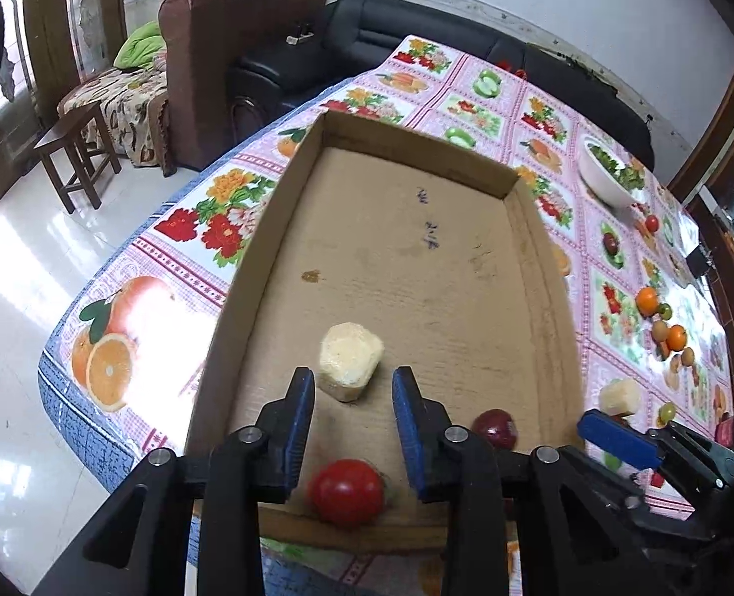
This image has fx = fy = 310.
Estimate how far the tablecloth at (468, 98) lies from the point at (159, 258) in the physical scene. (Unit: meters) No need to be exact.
0.50 m

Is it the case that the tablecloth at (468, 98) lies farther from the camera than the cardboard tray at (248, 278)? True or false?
True

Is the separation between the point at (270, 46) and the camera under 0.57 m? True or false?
False

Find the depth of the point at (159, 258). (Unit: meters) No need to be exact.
0.18 m

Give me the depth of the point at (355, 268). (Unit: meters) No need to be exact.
0.20 m

